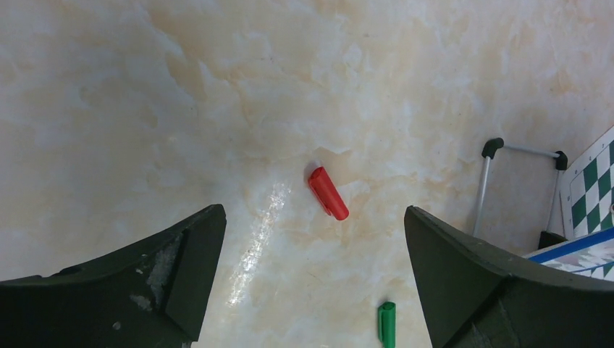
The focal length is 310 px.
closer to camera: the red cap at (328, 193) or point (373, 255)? The red cap at (328, 193).
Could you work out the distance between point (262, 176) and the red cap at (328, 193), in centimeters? 4.7 cm.
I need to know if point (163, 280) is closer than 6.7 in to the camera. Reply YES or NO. YES.
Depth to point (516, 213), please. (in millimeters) 351 mm.
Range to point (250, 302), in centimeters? 20.9 cm.
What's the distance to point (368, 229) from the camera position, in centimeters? 24.9 cm.
